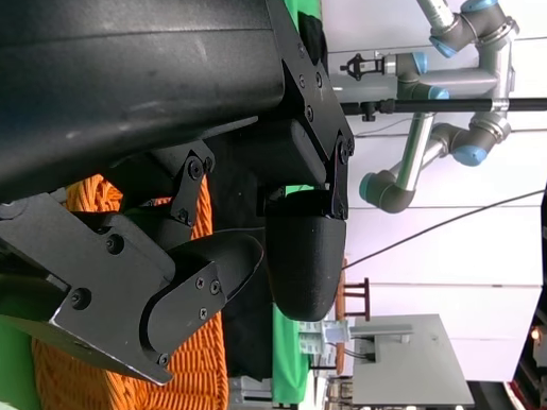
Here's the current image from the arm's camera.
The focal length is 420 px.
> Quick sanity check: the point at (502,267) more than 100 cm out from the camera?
Yes.
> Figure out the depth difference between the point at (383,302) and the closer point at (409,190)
65 cm.
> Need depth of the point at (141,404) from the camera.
43 cm.
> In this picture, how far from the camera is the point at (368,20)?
179 cm.
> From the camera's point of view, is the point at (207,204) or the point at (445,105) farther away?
The point at (445,105).
